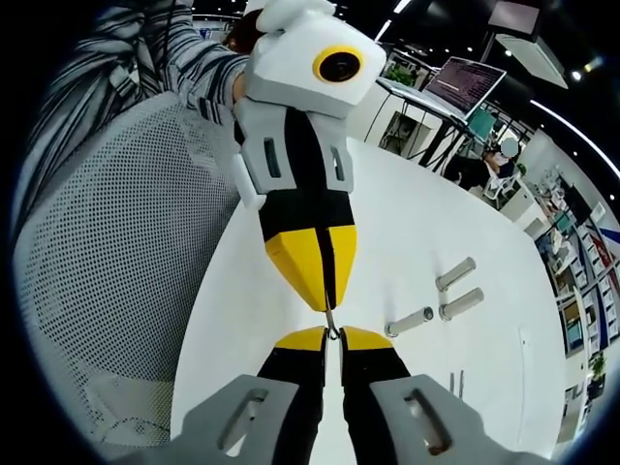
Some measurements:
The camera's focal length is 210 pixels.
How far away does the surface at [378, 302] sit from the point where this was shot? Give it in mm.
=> 220mm
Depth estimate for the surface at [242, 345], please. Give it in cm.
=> 15.6cm
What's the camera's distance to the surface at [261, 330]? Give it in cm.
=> 16.9cm
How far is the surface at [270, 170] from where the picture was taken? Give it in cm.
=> 10.4cm
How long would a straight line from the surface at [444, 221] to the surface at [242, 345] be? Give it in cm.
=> 40.3cm
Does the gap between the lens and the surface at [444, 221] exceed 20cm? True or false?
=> true
